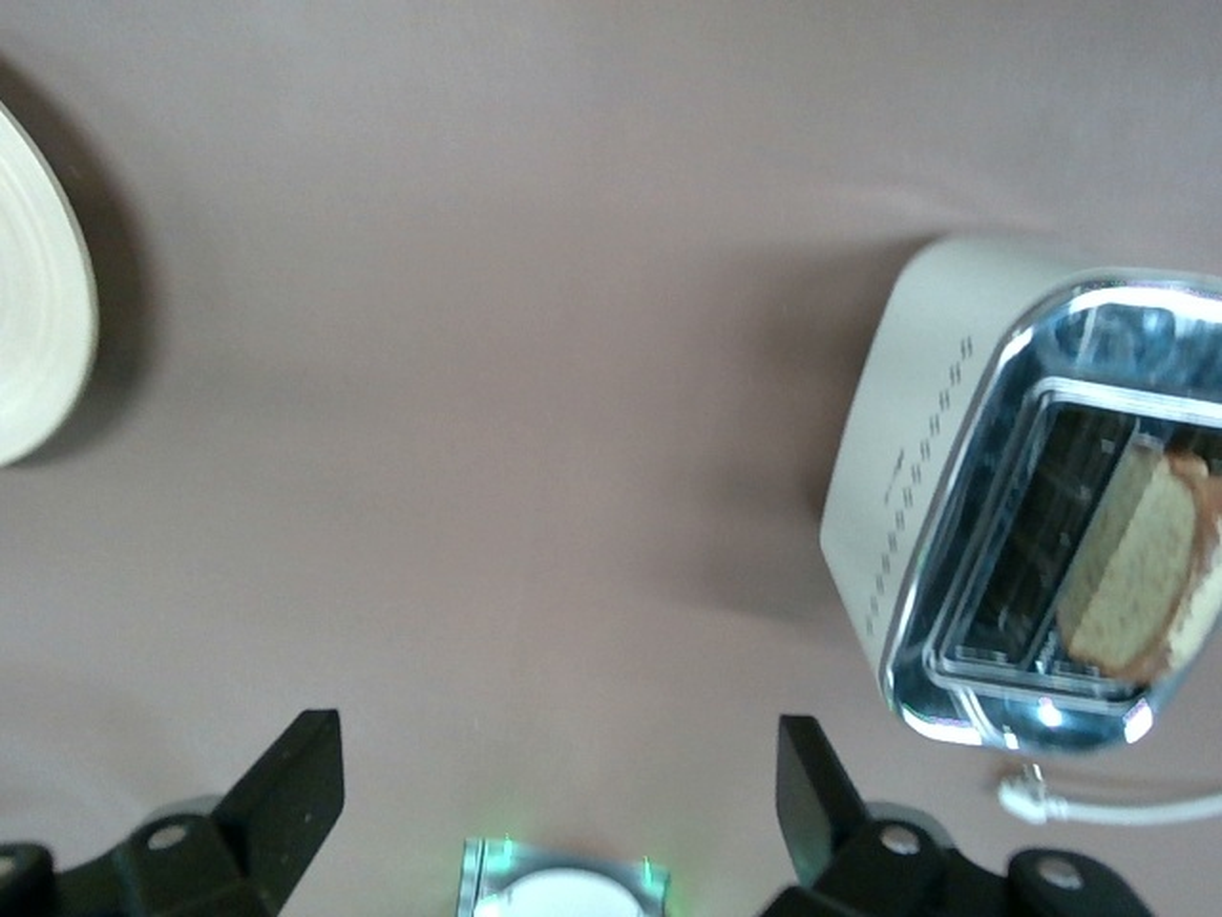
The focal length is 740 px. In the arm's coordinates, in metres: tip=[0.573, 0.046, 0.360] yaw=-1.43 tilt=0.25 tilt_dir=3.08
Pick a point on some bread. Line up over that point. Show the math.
Bread: at (1131, 562)
Where the gripper would land: (621, 359)
Offset right in the picture ≈ 0.244 m
Offset up in the picture ≈ -0.054 m
Picture right, in the arm's axes = (cos(yaw), sin(yaw)) = (cos(-1.43), sin(-1.43)) = (0.140, -0.990)
Picture up, in the arm's axes = (-sin(yaw), cos(yaw)) = (0.990, 0.140)
Move = offset right · picture right + offset up · picture up = 0.244 · (0.140, -0.990) + (-0.054) · (0.990, 0.140) = (-0.019, -0.249) m
Goal = tip + move = (0.573, 0.046) + (-0.019, -0.249) = (0.554, -0.203) m
Length of the move = √((-0.019)² + (-0.249)²) = 0.250 m
Already lined up (within 0.02 m)? 0.250 ≥ 0.02, so no
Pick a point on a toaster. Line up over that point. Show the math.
Toaster: at (993, 518)
Where the gripper would land: (621, 359)
Offset right in the picture ≈ 0.181 m
Offset up in the picture ≈ -0.035 m
Picture right, in the arm's axes = (cos(yaw), sin(yaw)) = (cos(-1.43), sin(-1.43)) = (0.140, -0.990)
Picture up, in the arm's axes = (-sin(yaw), cos(yaw)) = (0.990, 0.140)
Move = offset right · picture right + offset up · picture up = 0.181 · (0.140, -0.990) + (-0.035) · (0.990, 0.140) = (-0.009, -0.184) m
Goal = tip + move = (0.573, 0.046) + (-0.009, -0.184) = (0.564, -0.138) m
Length of the move = √((-0.009)² + (-0.184)²) = 0.184 m
Already lined up (within 0.02 m)? 0.184 ≥ 0.02, so no
